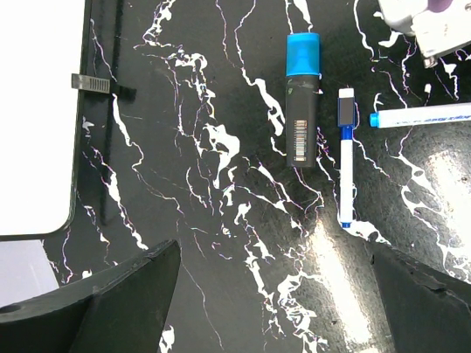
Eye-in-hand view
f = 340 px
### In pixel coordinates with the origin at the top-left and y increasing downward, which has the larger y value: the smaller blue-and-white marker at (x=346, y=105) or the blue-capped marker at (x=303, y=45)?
the smaller blue-and-white marker

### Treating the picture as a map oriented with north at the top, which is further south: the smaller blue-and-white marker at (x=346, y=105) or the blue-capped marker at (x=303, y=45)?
the smaller blue-and-white marker

